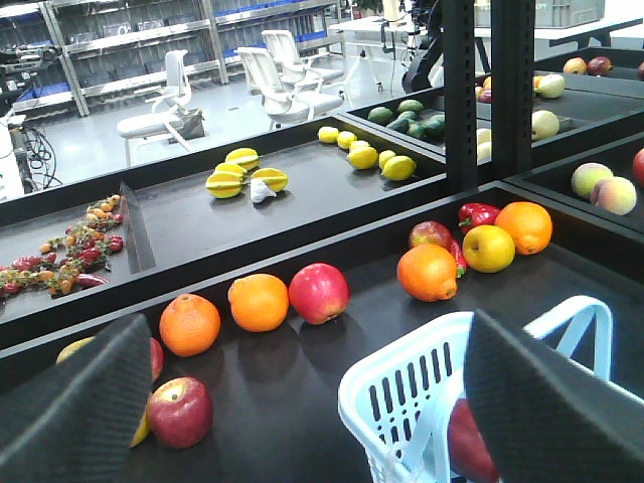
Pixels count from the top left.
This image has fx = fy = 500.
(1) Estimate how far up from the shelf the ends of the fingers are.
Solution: 42cm
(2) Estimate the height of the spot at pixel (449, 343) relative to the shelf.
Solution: 13cm
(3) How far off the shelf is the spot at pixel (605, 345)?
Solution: 20cm
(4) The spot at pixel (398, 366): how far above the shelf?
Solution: 14cm
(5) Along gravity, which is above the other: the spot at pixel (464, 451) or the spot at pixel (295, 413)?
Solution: the spot at pixel (464, 451)
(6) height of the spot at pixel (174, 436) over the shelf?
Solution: 4cm
